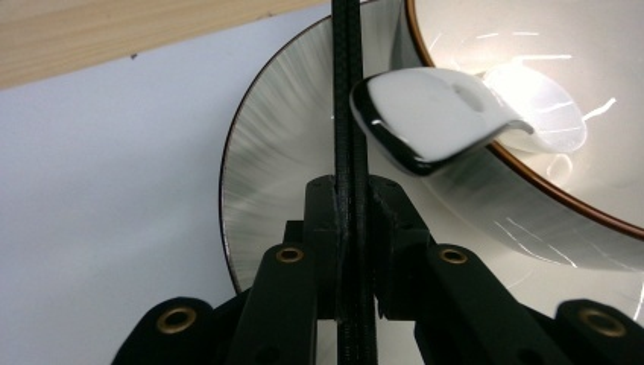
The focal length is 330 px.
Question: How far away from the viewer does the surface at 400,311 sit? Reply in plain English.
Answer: The range from the camera to the surface at 400,311 is 0.075 m.

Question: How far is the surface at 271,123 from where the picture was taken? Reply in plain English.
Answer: Looking through the camera, the surface at 271,123 is about 0.126 m away.

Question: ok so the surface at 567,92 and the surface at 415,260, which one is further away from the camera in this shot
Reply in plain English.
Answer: Comparing the surface at 415,260 and the surface at 567,92, the more distant object is the surface at 567,92.

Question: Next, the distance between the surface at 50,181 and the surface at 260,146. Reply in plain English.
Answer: As the crow flies, the surface at 50,181 to the surface at 260,146 is 0.092 m.

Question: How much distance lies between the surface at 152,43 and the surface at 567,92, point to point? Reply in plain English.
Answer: A straight line from the surface at 152,43 to the surface at 567,92 would be 0.210 m long.

